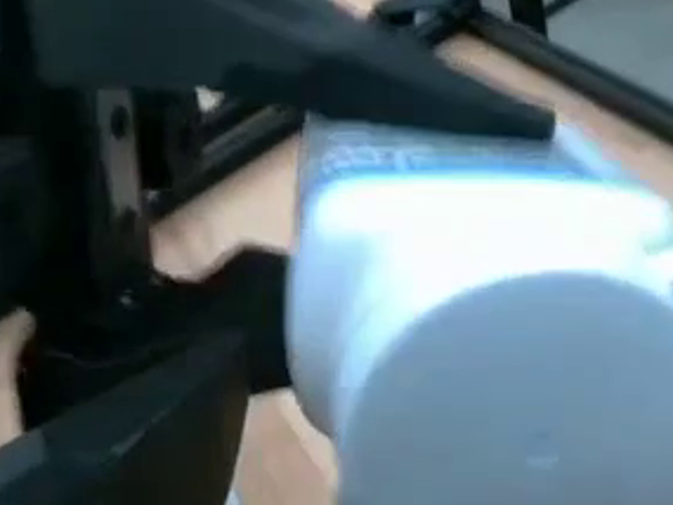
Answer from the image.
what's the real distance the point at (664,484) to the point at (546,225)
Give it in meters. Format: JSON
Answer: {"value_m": 0.029}
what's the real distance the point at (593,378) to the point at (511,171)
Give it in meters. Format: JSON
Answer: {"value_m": 0.036}
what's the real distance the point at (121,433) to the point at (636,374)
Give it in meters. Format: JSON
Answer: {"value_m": 0.050}
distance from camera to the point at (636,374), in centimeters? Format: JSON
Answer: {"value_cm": 7.2}
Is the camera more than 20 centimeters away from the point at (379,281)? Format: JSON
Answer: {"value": false}
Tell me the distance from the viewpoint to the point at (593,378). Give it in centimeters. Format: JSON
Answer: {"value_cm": 7.2}
